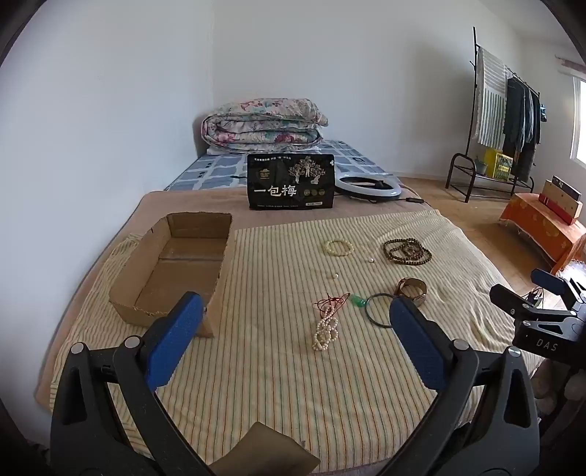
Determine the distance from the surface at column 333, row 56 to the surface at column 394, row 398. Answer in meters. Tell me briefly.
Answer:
Estimated: 1.98 m.
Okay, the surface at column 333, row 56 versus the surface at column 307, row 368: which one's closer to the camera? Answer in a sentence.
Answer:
The surface at column 307, row 368 is the nearer one.
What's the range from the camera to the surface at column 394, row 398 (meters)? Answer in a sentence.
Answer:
It's 0.20 m away.
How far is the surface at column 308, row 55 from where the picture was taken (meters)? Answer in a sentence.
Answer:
That's 1.36 m.
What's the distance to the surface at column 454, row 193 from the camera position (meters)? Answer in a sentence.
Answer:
The depth is 1.72 m.
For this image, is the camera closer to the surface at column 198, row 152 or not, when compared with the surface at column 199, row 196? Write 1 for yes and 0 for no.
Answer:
0
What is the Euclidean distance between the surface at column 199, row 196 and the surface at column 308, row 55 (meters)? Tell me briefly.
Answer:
Straight line: 1.47 m.
